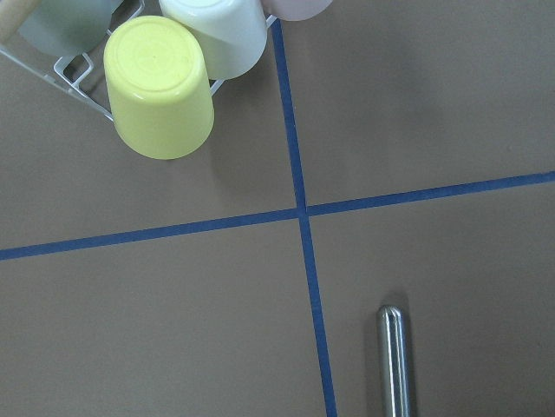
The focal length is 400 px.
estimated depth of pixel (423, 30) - 15.2 in.
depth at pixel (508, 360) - 15.1 in.
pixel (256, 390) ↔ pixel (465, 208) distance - 10.4 in.
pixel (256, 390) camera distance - 15.2 in.
